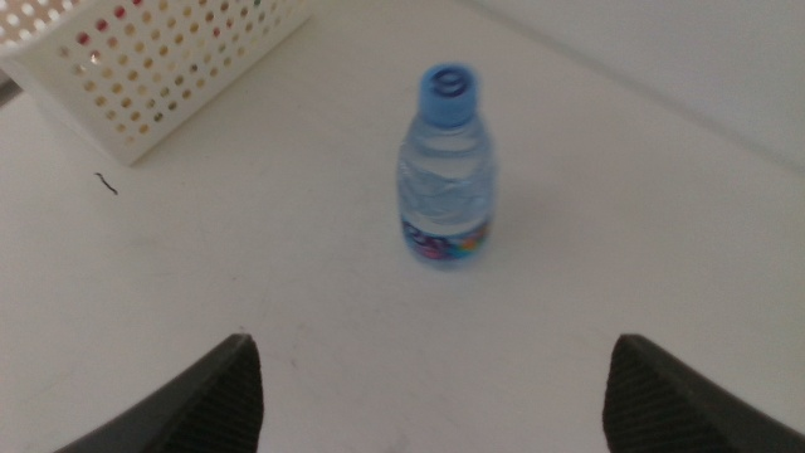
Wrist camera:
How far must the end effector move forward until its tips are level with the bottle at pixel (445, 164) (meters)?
0.200 m
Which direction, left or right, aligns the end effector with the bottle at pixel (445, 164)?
right
